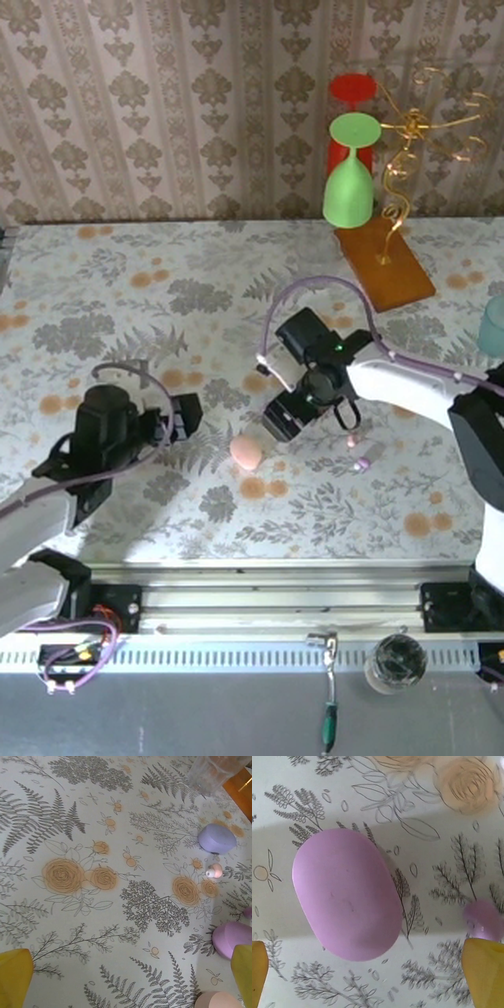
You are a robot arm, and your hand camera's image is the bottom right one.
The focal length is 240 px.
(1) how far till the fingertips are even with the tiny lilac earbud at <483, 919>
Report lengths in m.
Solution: The approach-axis offset between the TCP and the tiny lilac earbud at <483, 919> is 0.017 m.
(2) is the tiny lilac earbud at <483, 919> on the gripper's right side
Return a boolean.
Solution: True
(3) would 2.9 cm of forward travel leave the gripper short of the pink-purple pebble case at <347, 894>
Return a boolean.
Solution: False
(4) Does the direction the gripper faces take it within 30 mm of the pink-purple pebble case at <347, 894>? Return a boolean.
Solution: True
